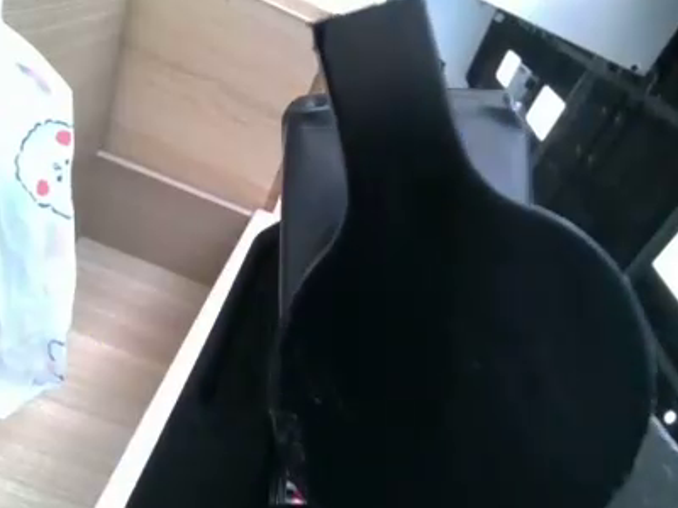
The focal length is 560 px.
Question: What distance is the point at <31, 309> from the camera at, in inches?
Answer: Roughly 17.1 inches.

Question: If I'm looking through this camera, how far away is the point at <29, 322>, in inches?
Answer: Roughly 17.3 inches.

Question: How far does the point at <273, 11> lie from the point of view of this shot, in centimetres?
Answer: Roughly 68.3 centimetres.

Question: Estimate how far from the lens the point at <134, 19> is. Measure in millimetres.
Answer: Roughly 693 millimetres.

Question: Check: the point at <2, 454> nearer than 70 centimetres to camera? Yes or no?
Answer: Yes.

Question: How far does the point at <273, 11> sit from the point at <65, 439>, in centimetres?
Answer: Roughly 54.4 centimetres.

